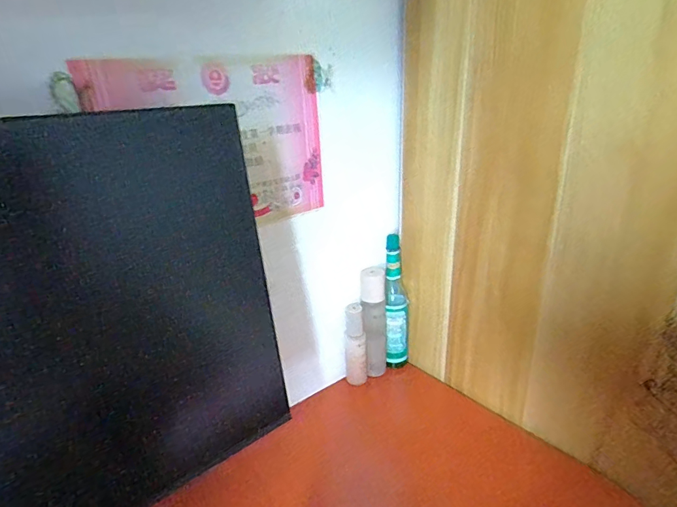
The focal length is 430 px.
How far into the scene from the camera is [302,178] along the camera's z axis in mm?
576

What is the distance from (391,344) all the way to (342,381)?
0.344ft

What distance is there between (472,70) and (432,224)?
8.61 inches

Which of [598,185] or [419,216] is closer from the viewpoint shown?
[598,185]

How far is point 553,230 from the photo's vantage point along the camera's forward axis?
51.6cm

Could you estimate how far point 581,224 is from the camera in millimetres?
488

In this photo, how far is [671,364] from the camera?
442 mm

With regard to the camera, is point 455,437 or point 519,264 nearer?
point 519,264

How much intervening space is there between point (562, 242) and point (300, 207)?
0.332m

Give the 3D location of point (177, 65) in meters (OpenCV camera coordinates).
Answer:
(-0.167, -0.195, 0.443)

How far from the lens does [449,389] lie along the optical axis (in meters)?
0.697

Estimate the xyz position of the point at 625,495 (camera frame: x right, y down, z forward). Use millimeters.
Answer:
(348, 293, 518)

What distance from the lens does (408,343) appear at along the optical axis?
0.749 meters

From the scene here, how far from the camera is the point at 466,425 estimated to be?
2.182 feet

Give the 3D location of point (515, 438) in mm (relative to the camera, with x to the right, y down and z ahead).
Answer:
(256, 267, 618)

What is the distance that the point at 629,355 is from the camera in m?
0.474

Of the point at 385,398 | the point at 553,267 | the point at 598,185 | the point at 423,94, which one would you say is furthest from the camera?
the point at 385,398

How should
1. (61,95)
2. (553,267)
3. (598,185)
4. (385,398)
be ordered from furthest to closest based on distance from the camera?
(385,398) > (553,267) > (598,185) > (61,95)

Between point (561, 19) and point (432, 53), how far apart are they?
0.168 metres

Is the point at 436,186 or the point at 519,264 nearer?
the point at 519,264

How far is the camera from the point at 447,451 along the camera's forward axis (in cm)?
66.6

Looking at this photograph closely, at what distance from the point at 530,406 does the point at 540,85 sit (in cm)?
41.8

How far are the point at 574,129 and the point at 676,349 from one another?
0.251 metres
